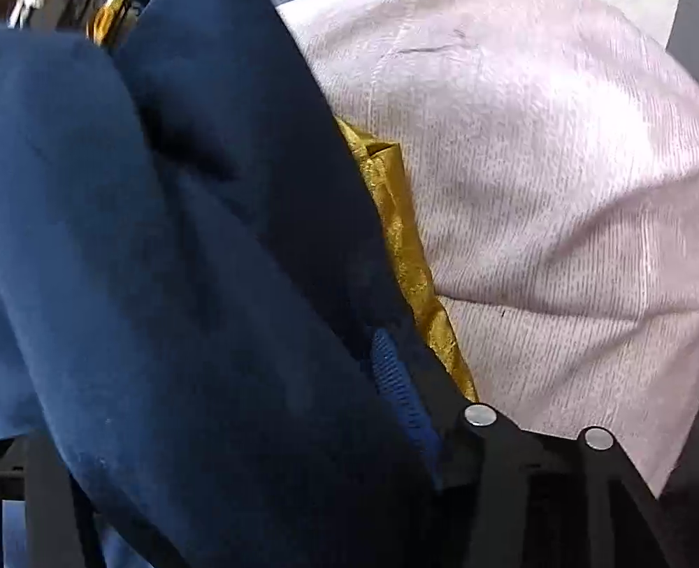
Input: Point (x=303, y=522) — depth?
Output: ~6.8 cm.
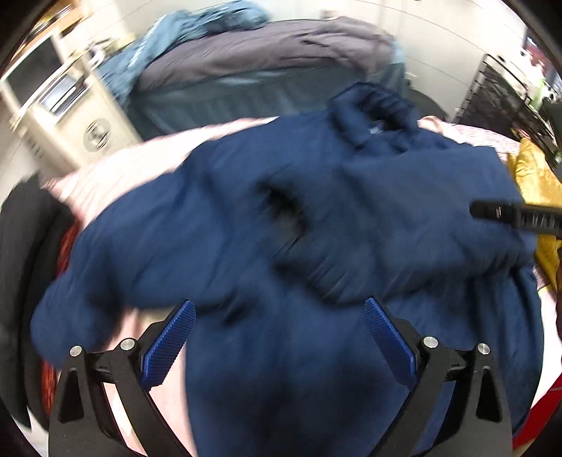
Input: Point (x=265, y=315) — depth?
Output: ~19.2 cm.
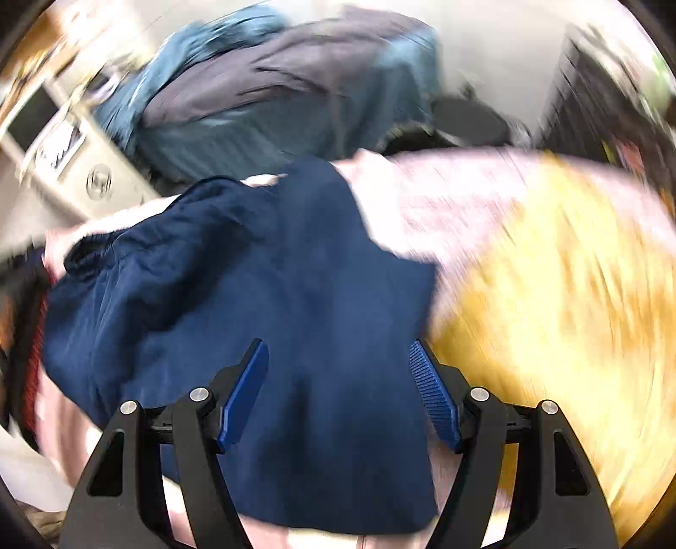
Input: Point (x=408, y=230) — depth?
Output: ~25.1 cm.
